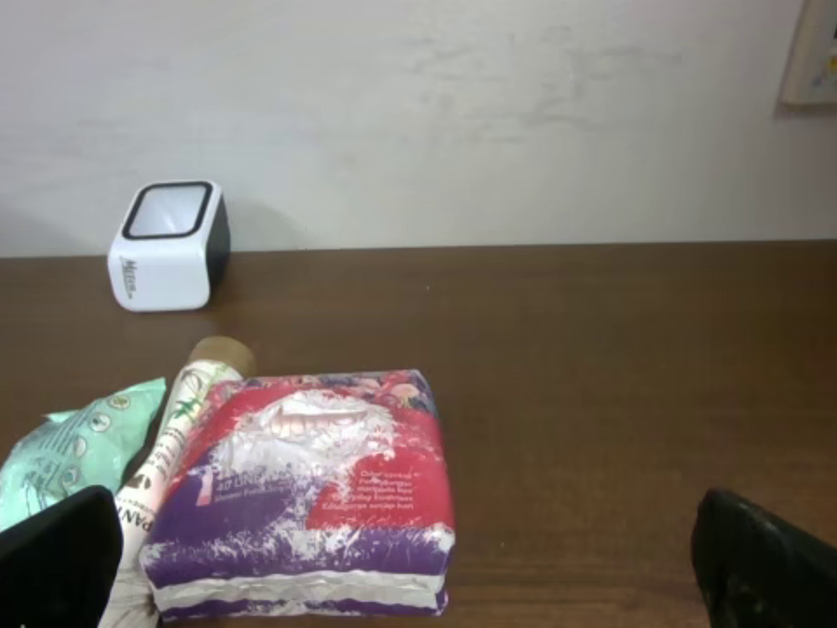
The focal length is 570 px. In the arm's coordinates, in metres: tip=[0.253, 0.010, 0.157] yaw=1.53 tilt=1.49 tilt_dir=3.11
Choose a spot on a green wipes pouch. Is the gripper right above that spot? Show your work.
Green wipes pouch: pixel (72, 456)
Spot straight below the gripper: below the image
Offset right in the image ≈ -0.178 m
Offset up in the image ≈ 0.153 m
Image right, in the arm's axes = (cos(yaw), sin(yaw)) = (cos(1.53), sin(1.53)) = (0.041, 0.999)
Image up, in the arm's axes = (-sin(yaw), cos(yaw)) = (-0.999, 0.041)
Move = offset right × image right + offset up × image up = -0.178 × (0.041, 0.999) + 0.153 × (-0.999, 0.041) = (-0.160, -0.172) m
Goal = tip + move = (0.253, 0.010) + (-0.160, -0.172) = (0.093, -0.162) m
Length of the move = √((-0.160)² + (-0.172)²) = 0.235 m
Lined up (within 0.02 m)? 0.235 ≥ 0.02, so no
